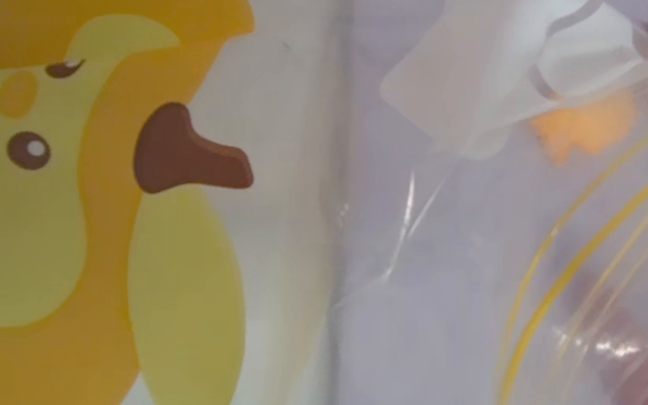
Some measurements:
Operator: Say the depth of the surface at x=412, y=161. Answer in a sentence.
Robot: It's about 217mm away.
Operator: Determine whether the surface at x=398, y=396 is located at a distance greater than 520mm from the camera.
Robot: no
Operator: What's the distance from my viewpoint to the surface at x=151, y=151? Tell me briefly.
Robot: 191mm, roughly.
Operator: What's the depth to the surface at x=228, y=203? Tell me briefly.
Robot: Roughly 200mm from the viewpoint.
